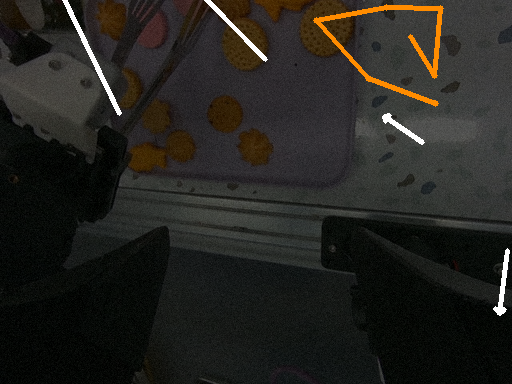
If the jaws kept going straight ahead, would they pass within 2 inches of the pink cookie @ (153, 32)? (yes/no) no
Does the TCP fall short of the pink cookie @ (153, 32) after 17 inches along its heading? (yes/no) no
